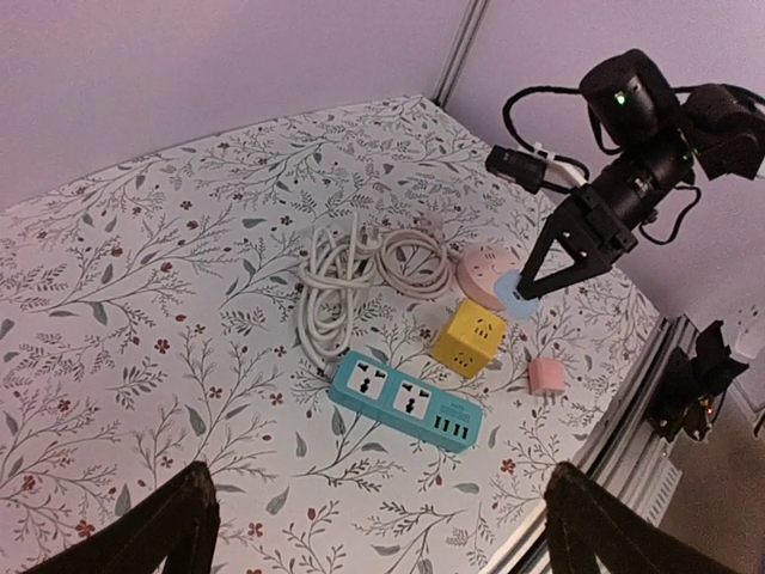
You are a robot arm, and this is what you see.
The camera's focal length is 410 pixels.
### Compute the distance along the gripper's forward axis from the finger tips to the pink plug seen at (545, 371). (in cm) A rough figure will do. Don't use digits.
thirty-one centimetres

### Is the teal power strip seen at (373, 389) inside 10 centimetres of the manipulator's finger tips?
no

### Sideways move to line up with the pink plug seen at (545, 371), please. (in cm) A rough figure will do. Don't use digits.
right by twenty centimetres

